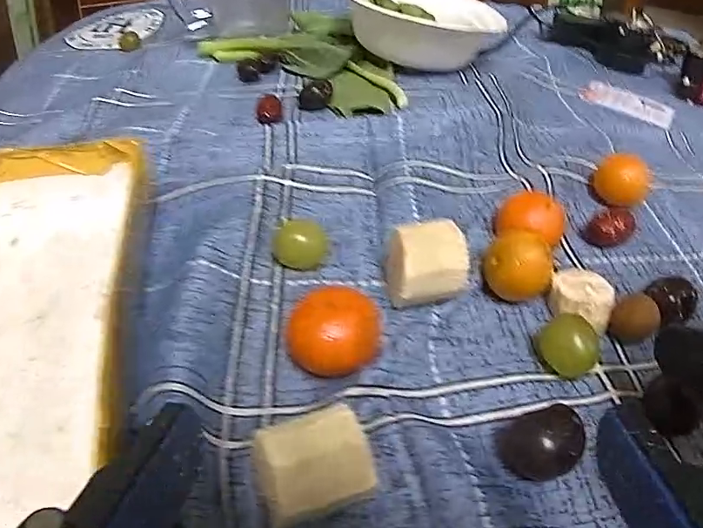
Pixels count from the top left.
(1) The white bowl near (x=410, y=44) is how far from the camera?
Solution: 408 millimetres
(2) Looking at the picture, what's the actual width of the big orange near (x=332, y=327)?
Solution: 35 millimetres
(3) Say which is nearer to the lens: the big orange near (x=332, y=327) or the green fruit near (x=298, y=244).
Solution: the big orange
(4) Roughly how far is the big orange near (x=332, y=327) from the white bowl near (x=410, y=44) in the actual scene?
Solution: 295 millimetres
